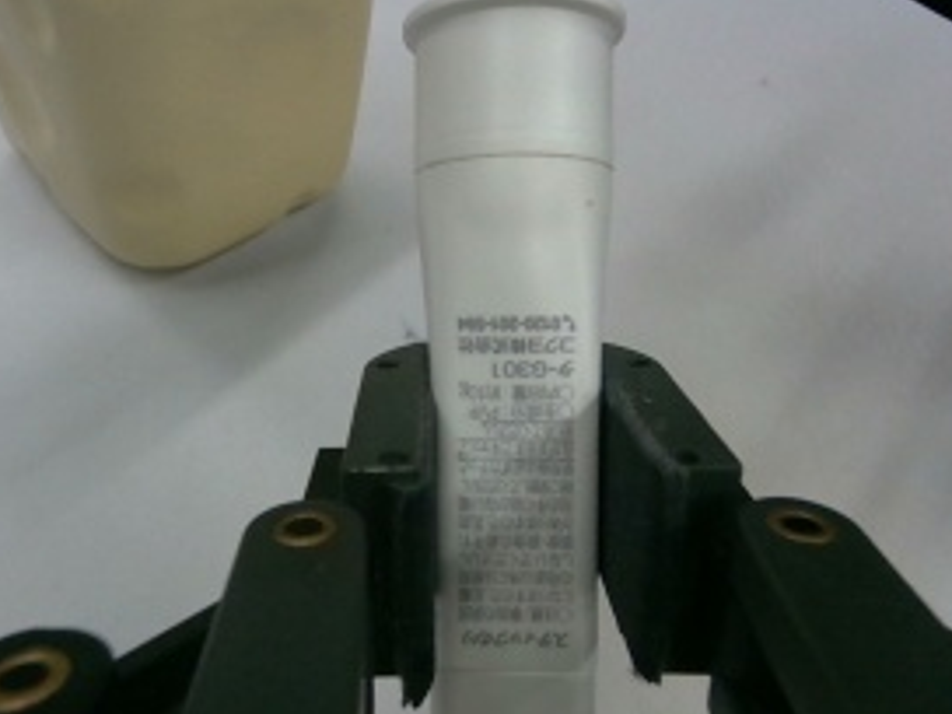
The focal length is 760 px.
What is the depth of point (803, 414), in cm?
23.7
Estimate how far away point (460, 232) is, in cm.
7.9
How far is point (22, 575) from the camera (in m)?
0.166
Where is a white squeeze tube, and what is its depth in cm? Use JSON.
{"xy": [512, 40], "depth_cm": 7.5}
